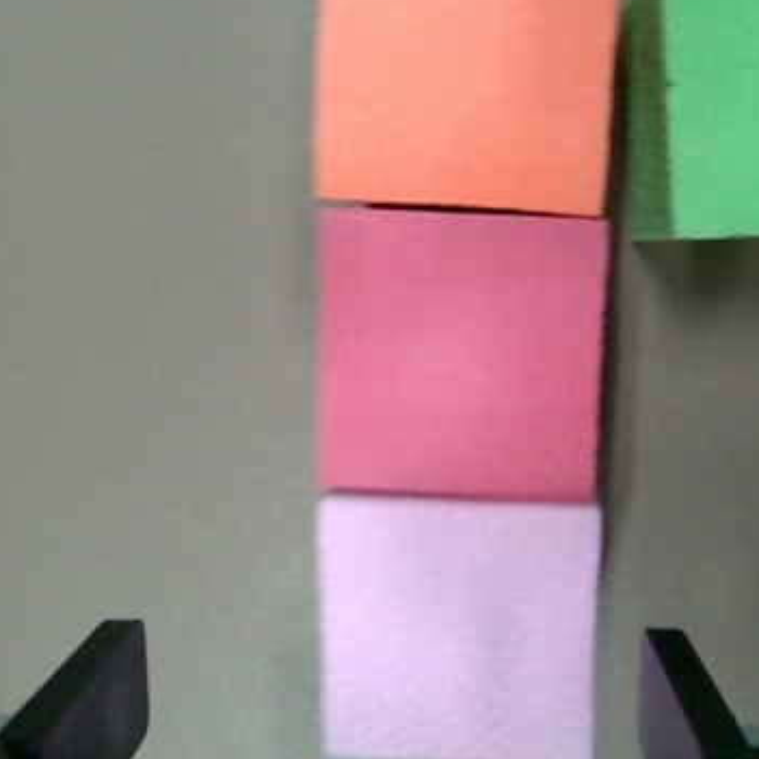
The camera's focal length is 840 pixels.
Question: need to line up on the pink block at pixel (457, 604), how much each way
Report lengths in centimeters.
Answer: 1.2 cm to the right, then 0.7 cm up

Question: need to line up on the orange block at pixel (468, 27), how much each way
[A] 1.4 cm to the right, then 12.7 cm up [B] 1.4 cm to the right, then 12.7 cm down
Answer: [A]

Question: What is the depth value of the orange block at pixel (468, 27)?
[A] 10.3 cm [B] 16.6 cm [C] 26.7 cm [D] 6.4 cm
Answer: [B]

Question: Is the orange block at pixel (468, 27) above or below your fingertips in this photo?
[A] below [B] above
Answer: [B]

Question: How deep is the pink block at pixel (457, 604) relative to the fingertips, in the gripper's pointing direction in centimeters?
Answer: 1.8 cm

